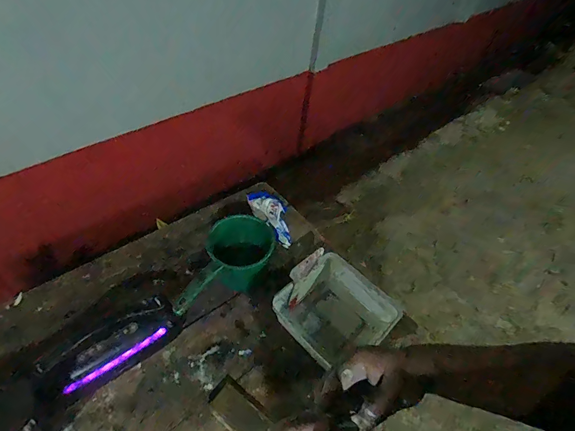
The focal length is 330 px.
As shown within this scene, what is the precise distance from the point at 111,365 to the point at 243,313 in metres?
0.257

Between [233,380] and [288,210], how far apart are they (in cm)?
39.7

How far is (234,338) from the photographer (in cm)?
65.9

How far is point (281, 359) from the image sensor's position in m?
0.652

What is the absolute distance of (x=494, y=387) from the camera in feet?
1.219

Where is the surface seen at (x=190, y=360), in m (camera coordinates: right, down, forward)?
(-0.183, 0.273, 0.616)

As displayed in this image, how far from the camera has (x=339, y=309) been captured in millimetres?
708

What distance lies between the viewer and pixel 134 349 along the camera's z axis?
549 mm

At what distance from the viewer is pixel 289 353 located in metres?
0.663

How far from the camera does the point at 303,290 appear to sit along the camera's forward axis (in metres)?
0.685

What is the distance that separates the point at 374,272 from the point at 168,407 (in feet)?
1.712

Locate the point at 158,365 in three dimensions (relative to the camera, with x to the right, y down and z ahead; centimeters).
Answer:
(-23.9, 27.8, 60.3)

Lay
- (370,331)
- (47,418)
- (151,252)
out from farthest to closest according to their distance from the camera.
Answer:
(151,252)
(370,331)
(47,418)

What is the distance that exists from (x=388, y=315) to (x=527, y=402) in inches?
13.63

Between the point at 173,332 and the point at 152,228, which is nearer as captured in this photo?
the point at 173,332

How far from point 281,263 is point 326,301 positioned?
137mm

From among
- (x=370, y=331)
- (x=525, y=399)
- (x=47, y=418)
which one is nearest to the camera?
(x=525, y=399)

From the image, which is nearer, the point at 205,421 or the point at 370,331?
the point at 205,421

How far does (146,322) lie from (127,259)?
9.58 inches

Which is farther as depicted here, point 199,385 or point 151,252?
point 151,252

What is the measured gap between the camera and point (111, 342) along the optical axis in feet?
1.761

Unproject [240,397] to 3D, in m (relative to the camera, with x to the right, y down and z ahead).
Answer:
(-0.084, 0.324, 0.588)

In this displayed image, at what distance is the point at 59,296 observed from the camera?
0.680 m
